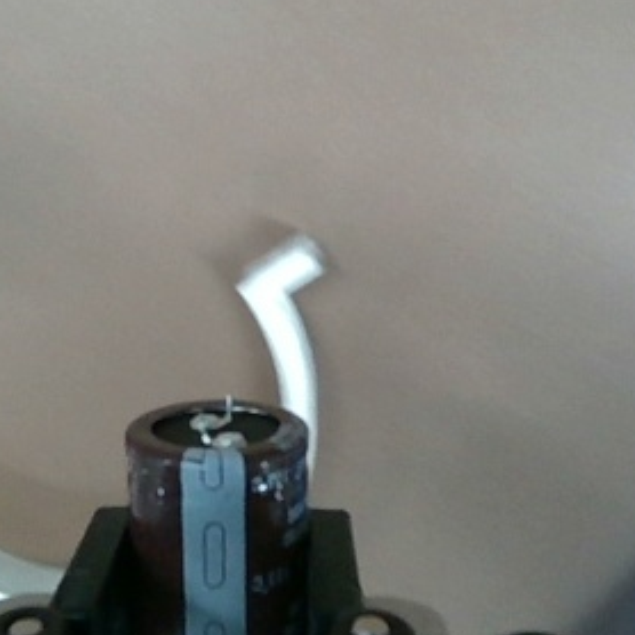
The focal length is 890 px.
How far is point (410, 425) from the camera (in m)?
0.325
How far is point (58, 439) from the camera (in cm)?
33.0
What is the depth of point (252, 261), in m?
0.313
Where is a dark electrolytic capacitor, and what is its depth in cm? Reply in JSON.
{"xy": [218, 464], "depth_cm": 13.1}
